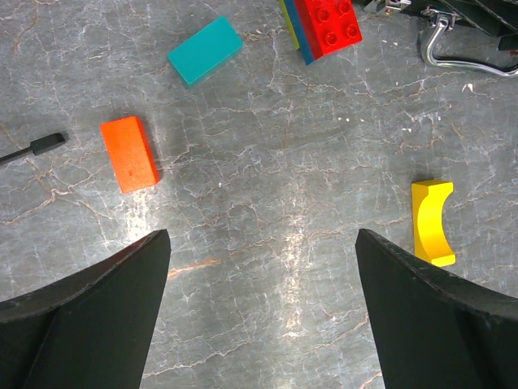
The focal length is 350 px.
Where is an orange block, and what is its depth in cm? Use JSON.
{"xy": [124, 134], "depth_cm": 24.5}
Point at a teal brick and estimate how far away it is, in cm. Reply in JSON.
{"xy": [212, 46], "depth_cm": 24.9}
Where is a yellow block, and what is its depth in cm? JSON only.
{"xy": [430, 190], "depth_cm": 30.3}
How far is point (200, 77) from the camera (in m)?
0.253
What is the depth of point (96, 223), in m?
0.273
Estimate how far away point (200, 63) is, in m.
0.249
